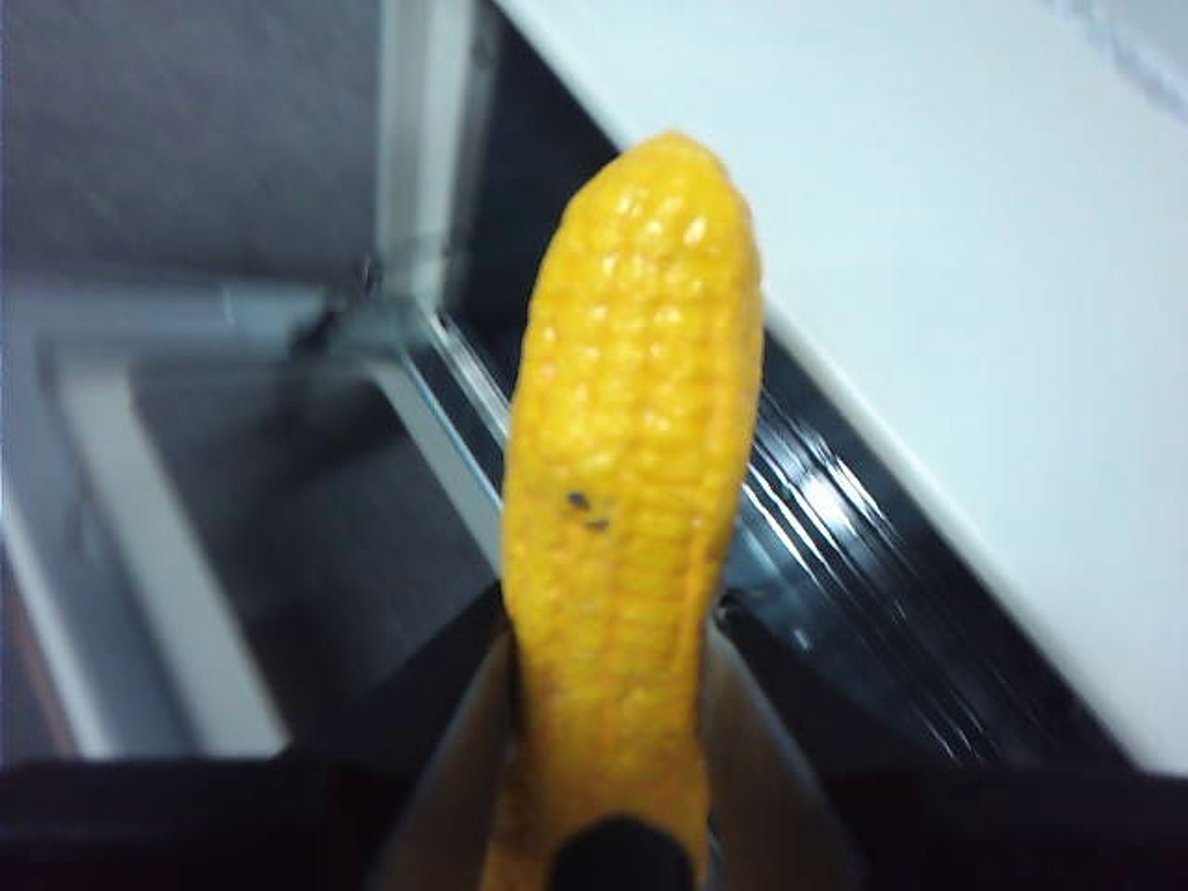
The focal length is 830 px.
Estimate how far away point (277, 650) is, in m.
0.301
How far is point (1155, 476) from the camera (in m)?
0.164
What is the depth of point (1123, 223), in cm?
21.1
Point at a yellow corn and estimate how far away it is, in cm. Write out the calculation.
Location: (633, 407)
Endpoints: (588, 826), (665, 134)
Apparent size = √((665 - 588)² + (826 - 134)²) = 696 px
Actual size ≈ 9.2 cm
Distance from the camera = focal length · actual size / apparent size = 830 · 9.2 / 696 = 11.0 cm
